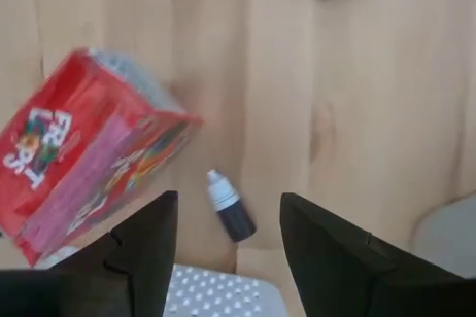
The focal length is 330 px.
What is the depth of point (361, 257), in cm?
6.3
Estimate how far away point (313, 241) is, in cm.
8.0
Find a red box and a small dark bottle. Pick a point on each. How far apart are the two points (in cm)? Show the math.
Red box: pixel (74, 155), depth ≈ 11.4 cm
Small dark bottle: pixel (230, 207), depth ≈ 21.3 cm
Difference in the image plane ≈ 7.1 cm
Depth difference = 21.3 − 11.4 = 9.9 cm
Straight-line distance = √(difference in the image plane² + depth difference²) = √(7.1² + 9.9²) = 12.2 cm
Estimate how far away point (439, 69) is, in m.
0.203
